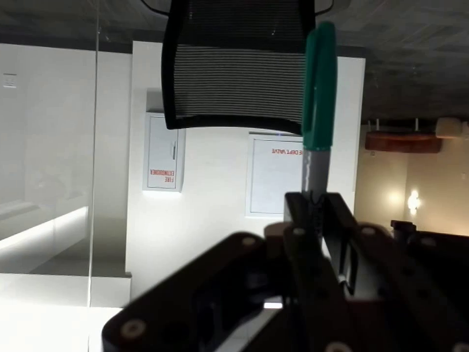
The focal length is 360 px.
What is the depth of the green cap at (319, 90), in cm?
14.1
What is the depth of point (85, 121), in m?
3.746
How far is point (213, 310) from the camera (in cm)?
10.1
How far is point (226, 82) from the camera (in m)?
1.074
